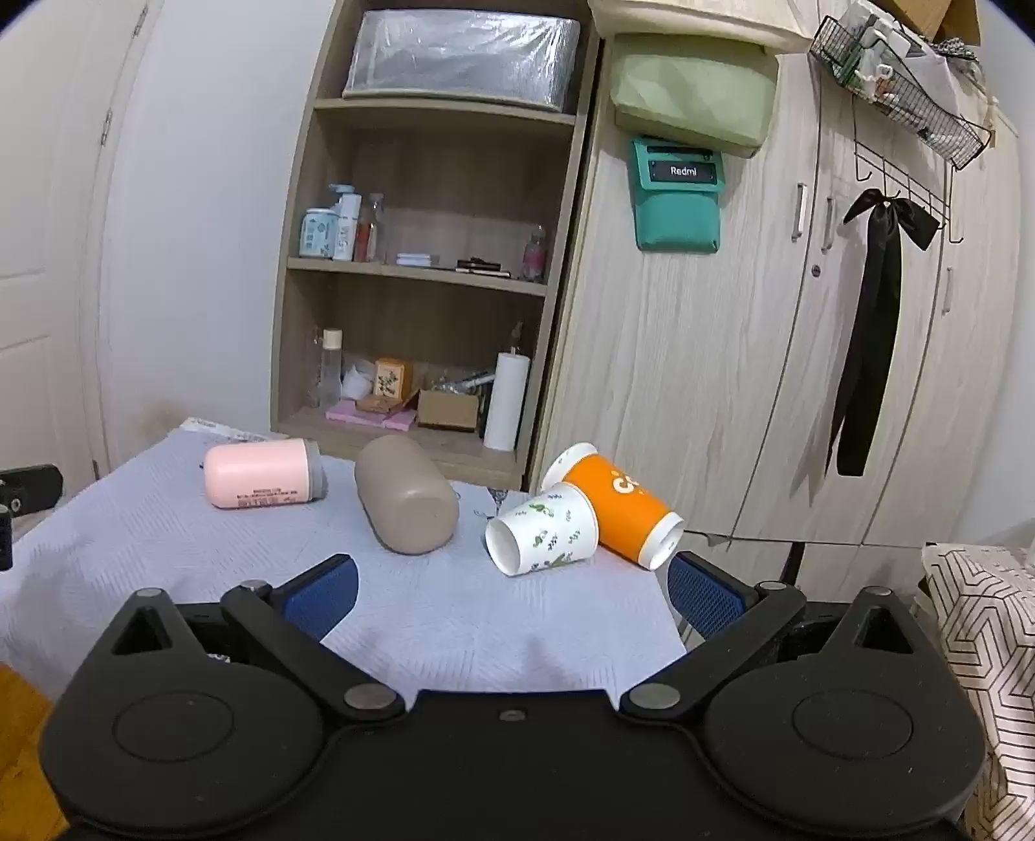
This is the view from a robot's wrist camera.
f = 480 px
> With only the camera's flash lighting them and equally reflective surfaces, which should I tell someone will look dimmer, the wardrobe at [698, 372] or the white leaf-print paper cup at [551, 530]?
the wardrobe
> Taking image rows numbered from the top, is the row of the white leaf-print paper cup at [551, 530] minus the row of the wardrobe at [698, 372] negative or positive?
positive
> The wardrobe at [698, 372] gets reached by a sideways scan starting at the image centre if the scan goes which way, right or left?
right
